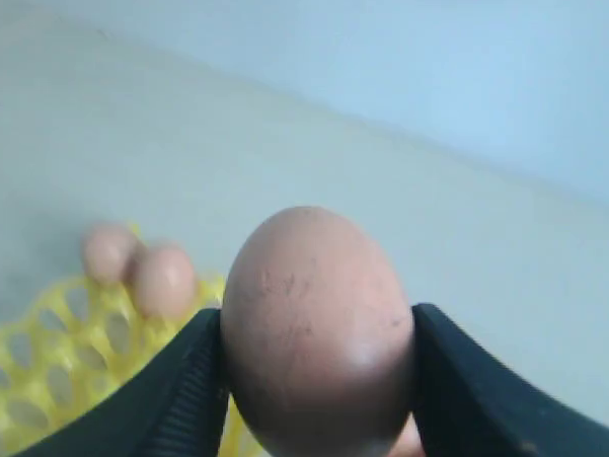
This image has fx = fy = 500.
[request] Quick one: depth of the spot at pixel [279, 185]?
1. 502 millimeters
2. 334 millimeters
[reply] 1
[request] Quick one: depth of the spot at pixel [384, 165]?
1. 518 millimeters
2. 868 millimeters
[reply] 1
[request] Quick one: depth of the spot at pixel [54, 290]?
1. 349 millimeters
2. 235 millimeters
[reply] 1
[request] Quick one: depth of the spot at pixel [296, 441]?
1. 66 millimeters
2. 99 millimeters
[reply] 2
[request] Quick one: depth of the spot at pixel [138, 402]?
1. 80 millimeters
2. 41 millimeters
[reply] 1
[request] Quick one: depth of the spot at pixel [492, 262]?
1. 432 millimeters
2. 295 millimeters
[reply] 1
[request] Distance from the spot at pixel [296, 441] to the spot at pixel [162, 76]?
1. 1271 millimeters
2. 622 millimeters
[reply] 2
